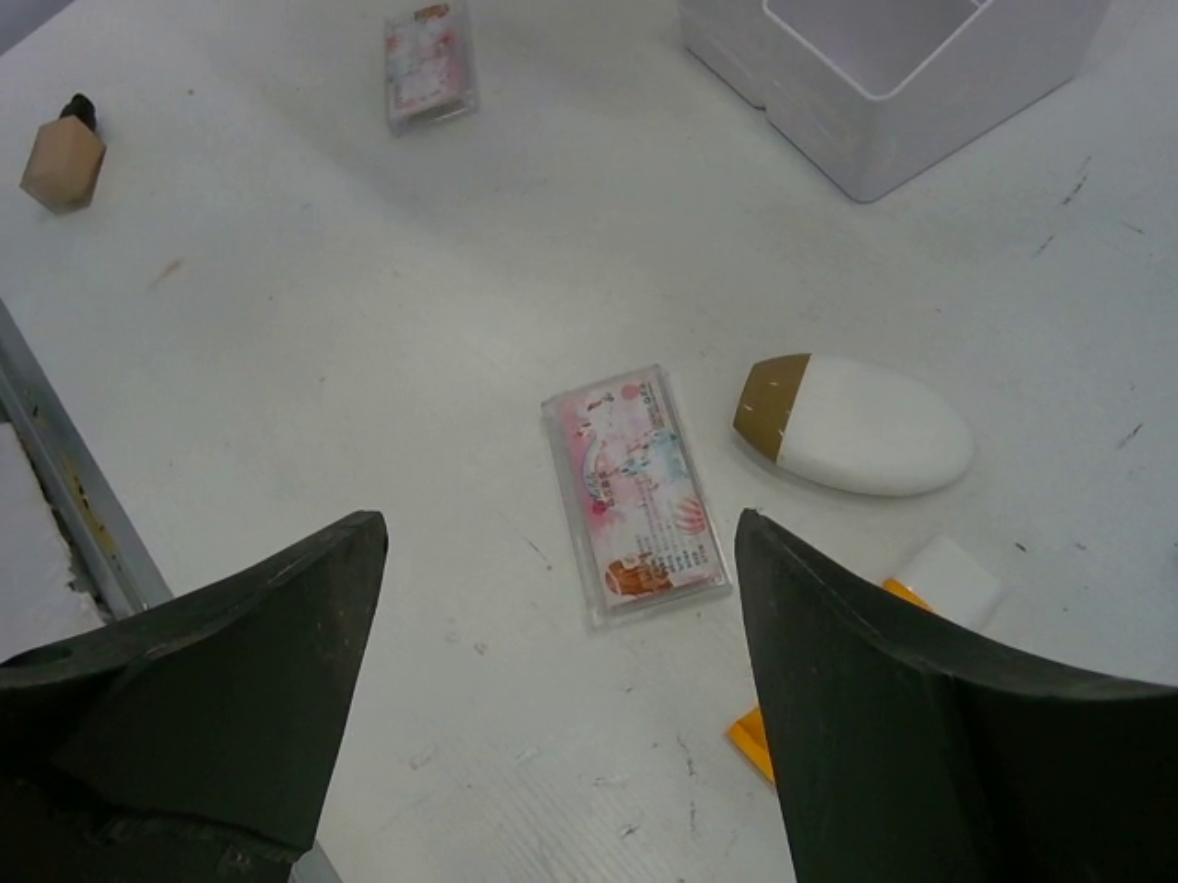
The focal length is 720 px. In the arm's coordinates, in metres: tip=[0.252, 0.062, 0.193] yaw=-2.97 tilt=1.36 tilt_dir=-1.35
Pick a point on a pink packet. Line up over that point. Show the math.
Pink packet: pixel (635, 493)
Where the gripper would land: (664, 677)
Gap right in the picture ~ -0.009 m
Gap up in the picture ~ 0.079 m
Picture right, in the arm's axes = (cos(yaw), sin(yaw)) = (cos(-2.97), sin(-2.97)) = (-0.985, -0.171)
Picture up, in the arm's axes = (-sin(yaw), cos(yaw)) = (0.171, -0.985)
Move = gap right * picture right + gap up * picture up = -0.009 * (-0.985, -0.171) + 0.079 * (0.171, -0.985) = (0.022, -0.076) m
Target = tip + move = (0.252, 0.062) + (0.022, -0.076) = (0.274, -0.014) m
Distance to move = sqrt(0.022**2 + (-0.076)**2) = 0.079 m
Lined up to begin with (within 0.02 m)? 0.079 >= 0.02, so no
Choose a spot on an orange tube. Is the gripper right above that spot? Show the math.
Orange tube: pixel (751, 745)
Where the gripper would land: (664, 677)
Gap right in the picture ~ 0.035 m
Gap up in the picture ~ -0.028 m
Picture right, in the arm's axes = (cos(yaw), sin(yaw)) = (cos(-2.97), sin(-2.97)) = (-0.985, -0.171)
Picture up, in the arm's axes = (-sin(yaw), cos(yaw)) = (0.171, -0.985)
Move = gap right * picture right + gap up * picture up = 0.035 * (-0.985, -0.171) + (-0.028) * (0.171, -0.985) = (-0.039, 0.022) m
Target = tip + move = (0.252, 0.062) + (-0.039, 0.022) = (0.213, 0.084) m
Distance to move = sqrt((-0.039)**2 + 0.022**2) = 0.045 m
Lined up (within 0.02 m)? 0.045 >= 0.02, so no
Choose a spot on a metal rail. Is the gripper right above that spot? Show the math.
Metal rail: pixel (65, 479)
Where the gripper would land: (664, 677)
Gap right in the picture ~ -0.370 m
Gap up in the picture ~ 0.128 m
Picture right, in the arm's axes = (cos(yaw), sin(yaw)) = (cos(-2.97), sin(-2.97)) = (-0.985, -0.171)
Picture up, in the arm's axes = (-sin(yaw), cos(yaw)) = (0.171, -0.985)
Move = gap right * picture right + gap up * picture up = -0.370 * (-0.985, -0.171) + 0.128 * (0.171, -0.985) = (0.386, -0.063) m
Target = tip + move = (0.252, 0.062) + (0.386, -0.063) = (0.638, -0.001) m
Distance to move = sqrt(0.386**2 + (-0.063)**2) = 0.391 m
Lined up (within 0.02 m)? 0.391 >= 0.02, so no
